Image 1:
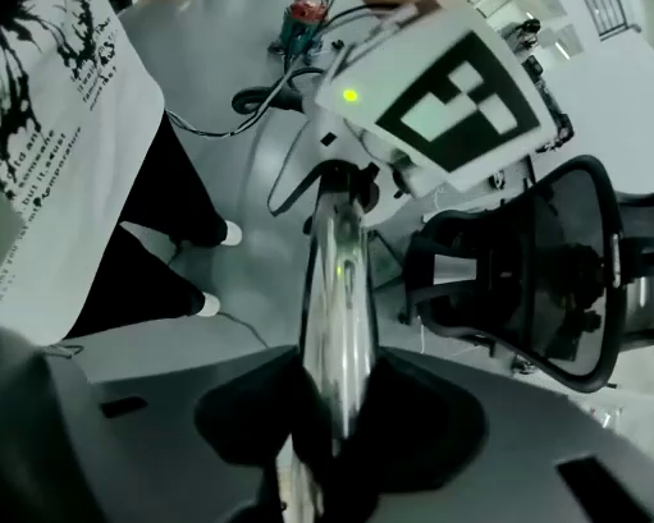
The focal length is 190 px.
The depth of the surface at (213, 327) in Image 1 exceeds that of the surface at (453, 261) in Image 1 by 13.7 in.
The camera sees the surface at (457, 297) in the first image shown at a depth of 23.8 in.
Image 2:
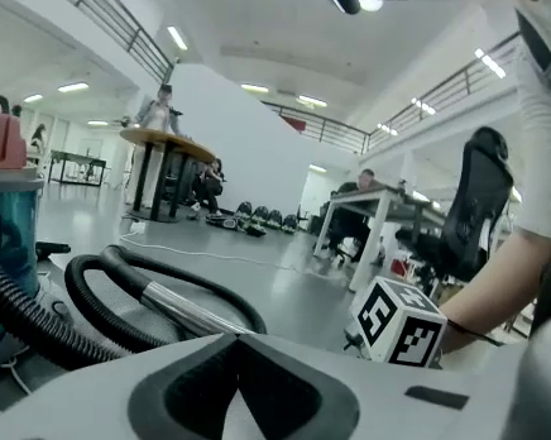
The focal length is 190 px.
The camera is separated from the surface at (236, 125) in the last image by 168.1 in.
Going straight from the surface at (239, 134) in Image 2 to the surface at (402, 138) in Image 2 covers 142.6 in.
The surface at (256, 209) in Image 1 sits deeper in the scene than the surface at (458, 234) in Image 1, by 14.3 in.
